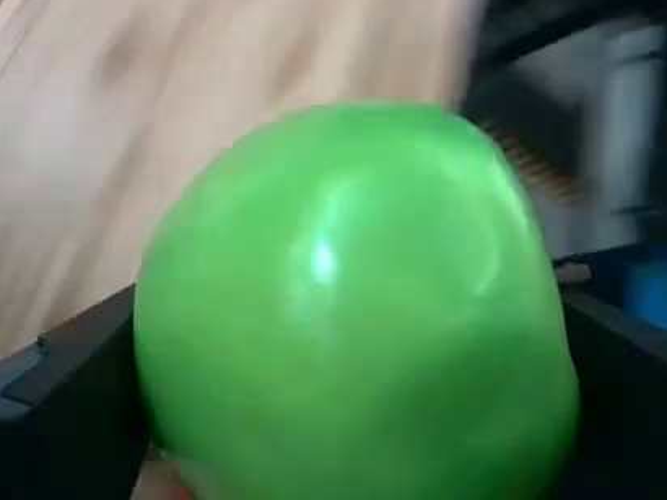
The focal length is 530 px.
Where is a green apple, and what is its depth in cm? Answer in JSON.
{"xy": [352, 297], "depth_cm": 7.5}
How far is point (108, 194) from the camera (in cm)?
28.9
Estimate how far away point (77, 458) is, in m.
0.07
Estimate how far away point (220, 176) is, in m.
0.09
